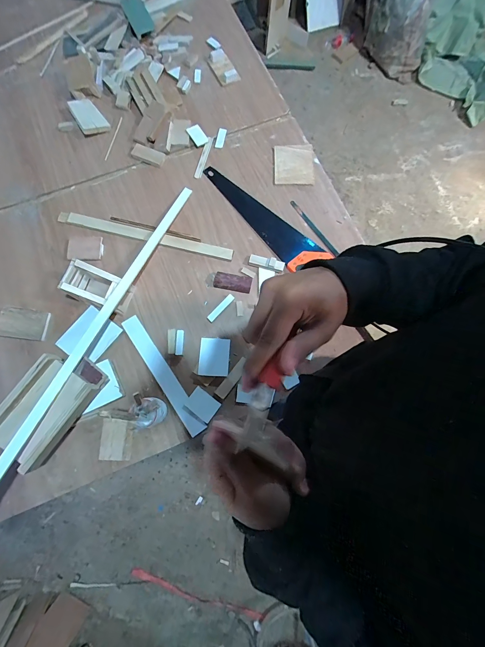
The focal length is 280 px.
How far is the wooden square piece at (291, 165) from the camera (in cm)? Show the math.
Edge pixels: (273, 165), (313, 165)
True size ≈ 11.9 cm
Size in pixels = 313 - 273 = 40 px
Depth = focal length * true size / size in pixels = 280 * 11.9 / 40 = 83.3 cm
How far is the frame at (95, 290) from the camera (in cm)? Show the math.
Edge pixels: (64, 273), (129, 303)
True size ≈ 17.8 cm
Size in pixels = sqrt((129 - 64)^2 + (303 - 273)^2) = 72 px
Depth = focal length * true size / size in pixels = 280 * 17.8 / 72 = 69.2 cm
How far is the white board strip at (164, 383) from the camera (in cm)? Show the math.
Edge pixels: (127, 319), (200, 433)
True size ≈ 33.7 cm
Size in pixels = sqrt((200 - 127)^2 + (433 - 319)^2) = 135 px
Depth = focal length * true size / size in pixels = 280 * 33.7 / 135 = 69.9 cm
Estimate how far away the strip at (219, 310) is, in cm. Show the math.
Edge pixels: (233, 295), (208, 320)
True size ≈ 9.2 cm
Size in pixels = sqrt((233 - 208)^2 + (320 - 295)^2) = 35 px
Depth = focal length * true size / size in pixels = 280 * 9.2 / 35 = 73.6 cm
